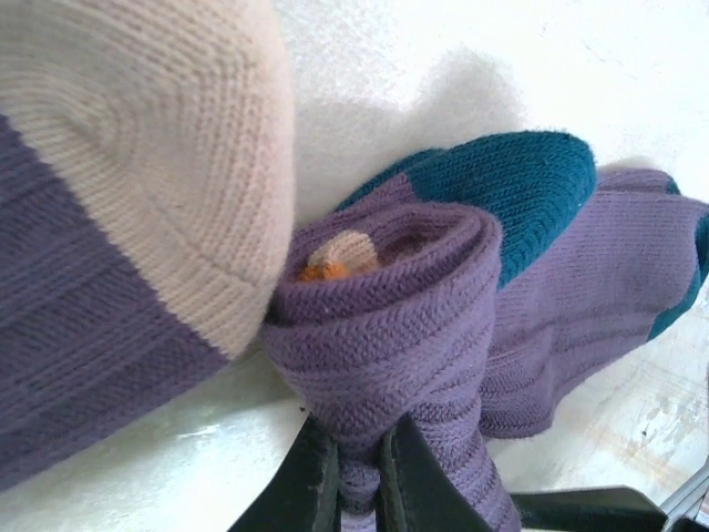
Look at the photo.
[request] camera to the spot at pixel x=94, y=295 distance pls
Answer in centimetres.
[reply] 6.2 cm
[request] If I drew a straight line from the spot at pixel x=651, y=124 to the spot at pixel x=692, y=195, how long would it be? Answer in centimetres.
[reply] 6.9 cm
[request] Find the distance between the spot at pixel x=592, y=228 and the camera. Answer in centimetres.
[reply] 14.7 cm
[request] whats closer to the camera the spot at pixel x=692, y=195 or the spot at pixel x=464, y=45
[reply] the spot at pixel x=464, y=45
[request] Estimate the camera's range to the spot at pixel x=28, y=503. Answer in centimetres.
[reply] 7.7 cm
